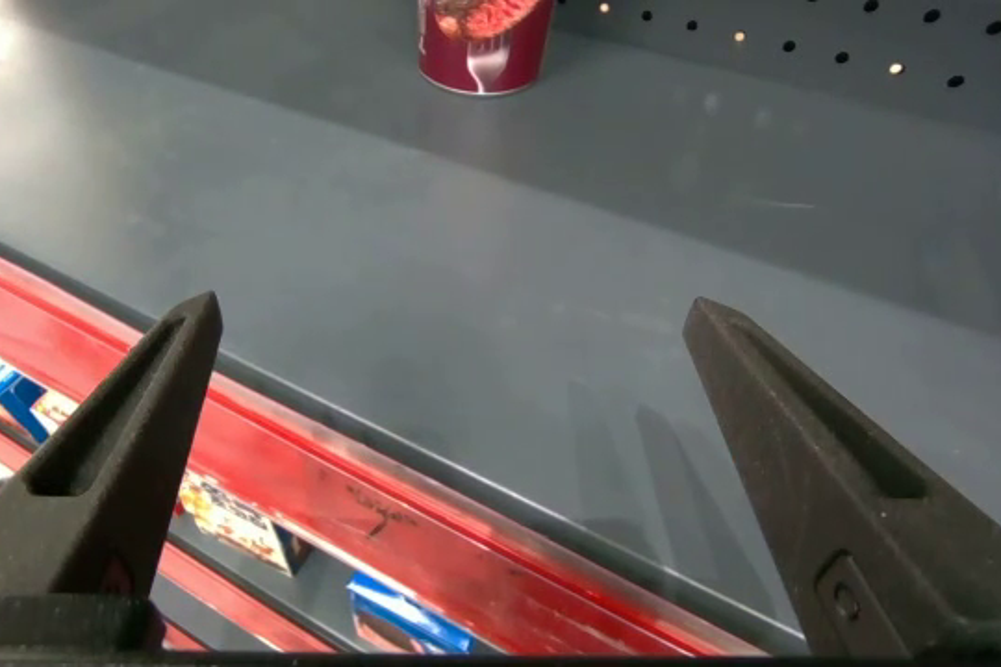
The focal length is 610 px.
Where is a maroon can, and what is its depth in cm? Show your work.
Position in the image: (481, 36)
Edge pixels: (419, 48), (544, 48)
Span in pixels = 544 - 419 = 125 px
Actual span ≈ 5.8 cm
Depth = focal length · actual span / span in pixels = 610 · 5.8 / 125 = 28.3 cm
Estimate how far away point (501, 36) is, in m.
0.265
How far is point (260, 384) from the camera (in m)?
0.182
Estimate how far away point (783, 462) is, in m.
0.088
